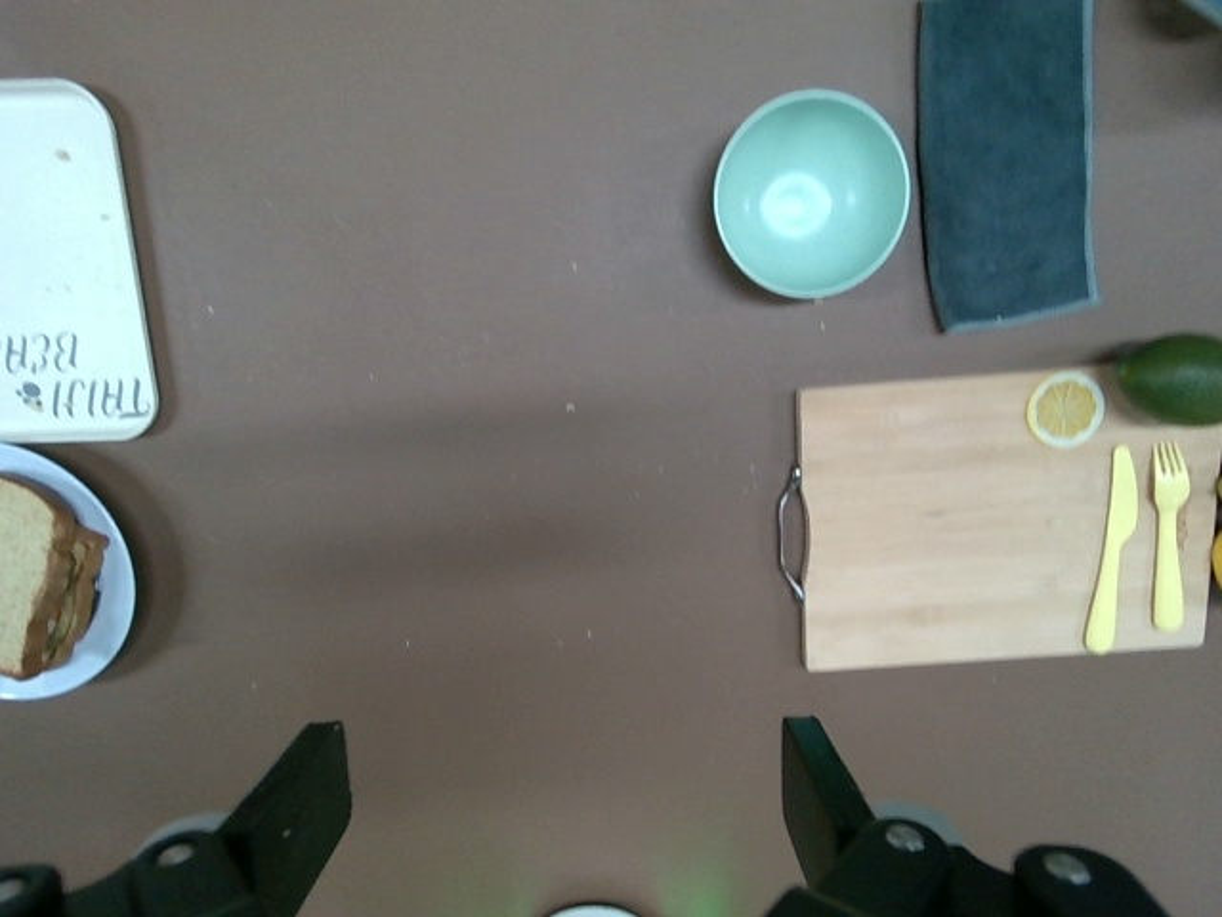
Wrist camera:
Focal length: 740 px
Question: Would cropping away the left half of this picture keep the cutting board at pixel x=957, y=530 in view? Answer in JSON.
Answer: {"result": "yes"}

Question: Turned upside down by a half turn, would the image show the cutting board at pixel x=957, y=530 in its right half? Answer in JSON.
Answer: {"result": "no"}

